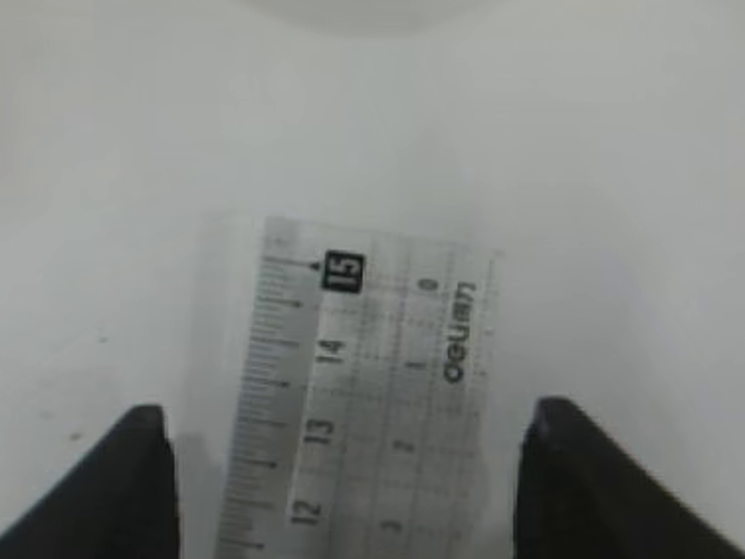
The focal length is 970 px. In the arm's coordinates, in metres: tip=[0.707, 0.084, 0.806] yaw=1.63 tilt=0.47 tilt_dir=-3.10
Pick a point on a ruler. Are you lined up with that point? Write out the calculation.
Ruler: pixel (357, 464)
Where the gripper would land: (340, 418)
Error right in the picture ≈ 0.003 m
Error up in the picture ≈ -0.006 m
Picture right, in the arm's axes = (cos(yaw), sin(yaw)) = (cos(1.63), sin(1.63)) = (-0.059, 0.998)
Picture up, in the arm's axes = (-sin(yaw), cos(yaw)) = (-0.998, -0.059)
Move = error right × picture right + error up × picture up = 0.003 × (-0.059, 0.998) + (-0.006) × (-0.998, -0.059) = (0.006, 0.003) m
Target = tip + move = (0.707, 0.084) + (0.006, 0.003) = (0.713, 0.087) m
Length of the move = √(0.006² + 0.003²) = 0.007 m
Lined up (within 0.02 m)? 0.007 < 0.02, so yes
